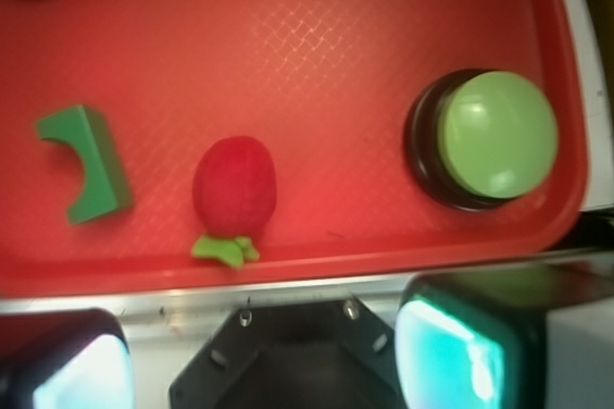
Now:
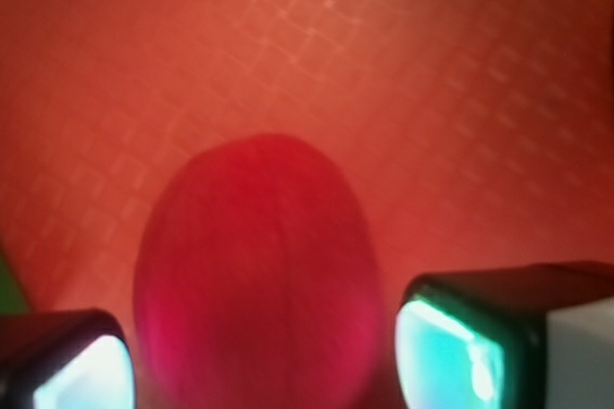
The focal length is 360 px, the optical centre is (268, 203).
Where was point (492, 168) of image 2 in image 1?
[335, 163]
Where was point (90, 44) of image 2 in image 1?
[178, 89]
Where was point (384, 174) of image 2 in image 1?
[291, 160]
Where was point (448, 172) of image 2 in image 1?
[317, 163]
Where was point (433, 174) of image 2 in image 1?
[310, 163]
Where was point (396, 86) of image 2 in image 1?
[300, 126]
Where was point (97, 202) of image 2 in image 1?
[172, 155]
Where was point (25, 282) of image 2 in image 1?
[133, 184]
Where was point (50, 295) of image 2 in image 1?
[144, 191]
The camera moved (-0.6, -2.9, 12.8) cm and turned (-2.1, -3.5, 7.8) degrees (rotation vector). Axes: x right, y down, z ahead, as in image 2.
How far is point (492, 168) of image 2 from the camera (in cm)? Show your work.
Match in image 1: (335, 163)
Lens distortion: too large to triangulate
Estimated depth ≈ 8.6 cm
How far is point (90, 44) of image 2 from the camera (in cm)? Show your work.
Match in image 1: (178, 89)
Lens distortion: too large to triangulate
Estimated depth ≈ 8.7 cm
